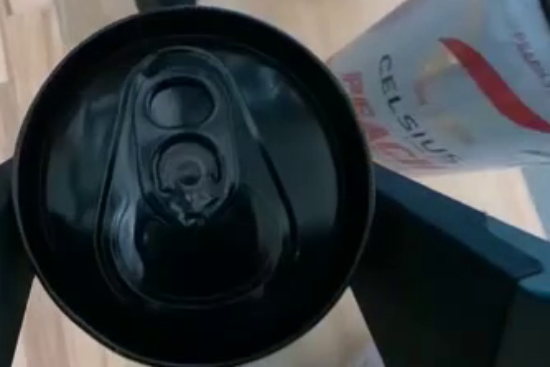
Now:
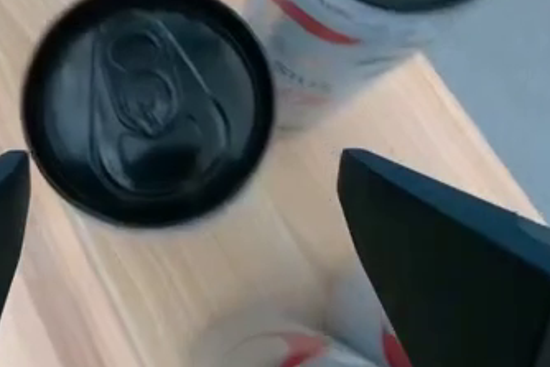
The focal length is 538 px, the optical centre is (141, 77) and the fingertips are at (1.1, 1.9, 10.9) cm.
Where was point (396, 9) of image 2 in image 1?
out of view
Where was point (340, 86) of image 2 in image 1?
[471, 161]
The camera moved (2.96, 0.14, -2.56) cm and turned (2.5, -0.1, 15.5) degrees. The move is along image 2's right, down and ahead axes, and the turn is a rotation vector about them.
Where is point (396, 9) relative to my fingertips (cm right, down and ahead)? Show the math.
Same point in image 1: out of view, so can't triangulate
Estimated depth ≈ 11.9 cm
Right of the camera = (x - centre x) · depth / focal length = (396 - 141) · 11.9 / 538 = 5.6 cm
Down from the camera = (y - centre y) · depth / focal length = (9 - 77) · 11.9 / 538 = -1.5 cm
From the fingertips = (right, down, depth) - fingertips = (5.6, -1.5, 11.9) - (1.1, 1.9, 10.9) = (4.5, -3.4, 1.0) cm
If I closed now, would that point be between the fingertips? no
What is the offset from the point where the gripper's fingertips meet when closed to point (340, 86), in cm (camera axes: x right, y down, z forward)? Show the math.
Same point in image 1: (471, 161)
Lens distortion: small
Corrected for the turn = (471, 161) rotated by (-2.5, 0.1, -15.5) degrees = (487, 93)
Disparity in x = 487 - 340 = 147 px
Pixels from centre = 487 - 141 = 346 px
Depth = (focal length · move right - pixels from centre · move ahead) / disparity = (538 · 2.96 - 346 · (-2.56)) / 147 = (1592.48 - (-885.76)) / 147 = 2478.24 / 147 = 16.9 cm
Right of the camera = (x - centre x) · depth / focal length = (340 - 141) · 16.9 / 538 = 6.3 cm
Down from the camera = (y - centre y) · depth / focal length = (86 - 77) · 16.9 / 538 = 0.3 cm
From the fingertips = (right, down, depth) - fingertips = (6.3, 0.3, 16.9) - (1.1, 1.9, 10.9) = (5.2, -1.6, 6.0) cm
If I closed now, would that point be between the fingertips? no
